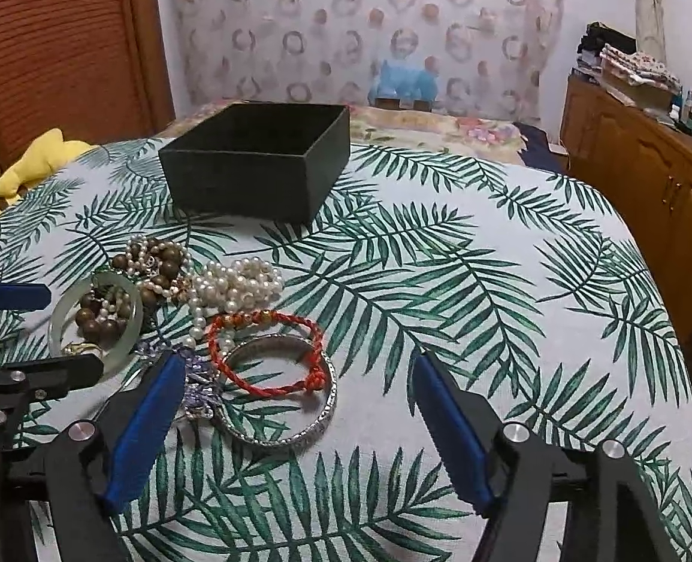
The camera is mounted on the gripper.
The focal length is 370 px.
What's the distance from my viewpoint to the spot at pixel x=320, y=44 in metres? 1.81 meters
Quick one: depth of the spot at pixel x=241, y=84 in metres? 2.02 meters
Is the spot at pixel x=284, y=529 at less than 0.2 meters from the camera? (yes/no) yes
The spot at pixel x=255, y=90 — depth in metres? 2.04 meters
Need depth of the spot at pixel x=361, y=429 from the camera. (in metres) 0.16 meters
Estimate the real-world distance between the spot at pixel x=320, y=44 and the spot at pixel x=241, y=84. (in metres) 0.58 meters
